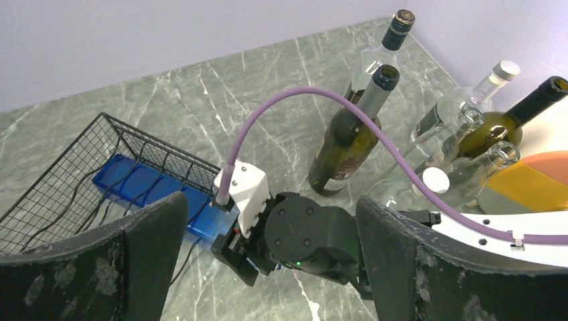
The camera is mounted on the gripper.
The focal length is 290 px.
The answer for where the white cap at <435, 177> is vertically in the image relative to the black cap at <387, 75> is down.
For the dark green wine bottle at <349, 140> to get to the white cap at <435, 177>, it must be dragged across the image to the right.
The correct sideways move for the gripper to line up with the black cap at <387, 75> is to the right.
